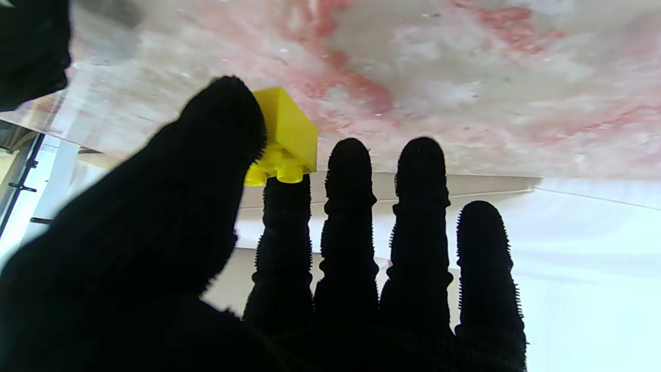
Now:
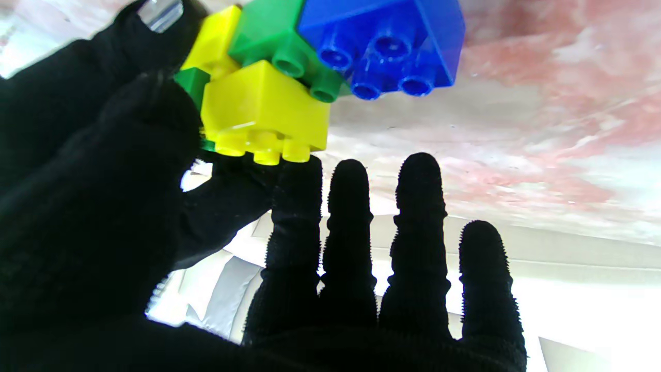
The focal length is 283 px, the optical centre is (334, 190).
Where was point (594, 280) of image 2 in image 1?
hidden
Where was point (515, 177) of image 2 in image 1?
[319, 84]
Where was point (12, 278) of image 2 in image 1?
on the gripper
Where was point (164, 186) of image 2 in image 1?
on the gripper
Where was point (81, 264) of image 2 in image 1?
on the gripper
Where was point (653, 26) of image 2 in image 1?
out of view
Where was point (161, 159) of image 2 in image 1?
on the gripper
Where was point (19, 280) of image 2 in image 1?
on the gripper
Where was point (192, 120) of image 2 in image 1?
on the gripper
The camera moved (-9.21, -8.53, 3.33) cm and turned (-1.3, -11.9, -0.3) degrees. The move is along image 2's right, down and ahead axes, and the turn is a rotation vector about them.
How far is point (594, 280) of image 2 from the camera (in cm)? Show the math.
Same point in image 1: hidden, so can't triangulate
Depth ≈ 30.7 cm
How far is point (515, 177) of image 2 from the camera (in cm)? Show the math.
Same point in image 1: (319, 84)
Lens distortion: small
With the camera's turn undone = (319, 84) rotated by (1.3, 11.9, 0.3) degrees = (379, 75)
Shift in x = 379 − 515 = -136 px
Pixels from centre = 379 − 334 = 45 px
Depth = (focal length × move right − pixels from centre × move ahead) ÷ shift = (283 × (-9.21) − 45 × 3.33) ÷ (-136) = (-2606.43 − 149.85) ÷ (-136) = -2756.28 ÷ (-136) = 20.3 cm
